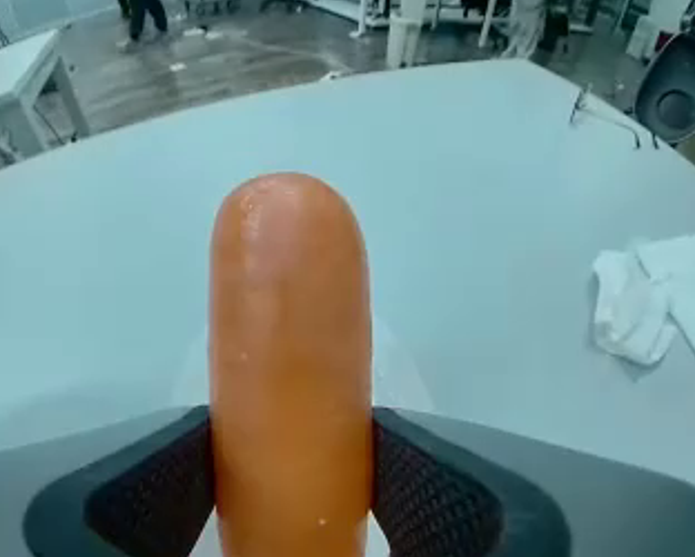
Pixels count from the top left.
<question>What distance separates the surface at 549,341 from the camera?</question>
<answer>About 21.0 cm.</answer>
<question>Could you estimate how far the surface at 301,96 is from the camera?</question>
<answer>About 37.7 cm.</answer>
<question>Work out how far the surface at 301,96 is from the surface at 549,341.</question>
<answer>About 36.4 cm.</answer>
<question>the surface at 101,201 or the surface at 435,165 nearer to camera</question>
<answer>The surface at 101,201.</answer>
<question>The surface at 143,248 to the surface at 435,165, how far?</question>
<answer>About 26.8 cm.</answer>
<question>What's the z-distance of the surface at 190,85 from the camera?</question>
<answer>About 197.8 cm.</answer>
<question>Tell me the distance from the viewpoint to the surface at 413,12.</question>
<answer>About 190.6 cm.</answer>
